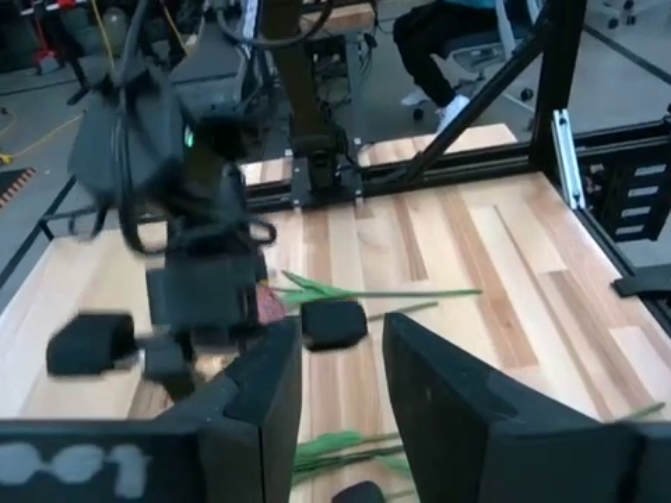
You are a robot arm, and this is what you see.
The camera sees point (x=245, y=397) at a depth of 2.6 in.
The distance from point (x=559, y=139) to point (x=27, y=315) is 29.9 in.
Between point (x=559, y=139) and point (x=52, y=295), the nearer to the camera turns out to be point (x=52, y=295).
From the lens, point (x=257, y=141) is about 11.9 in away.
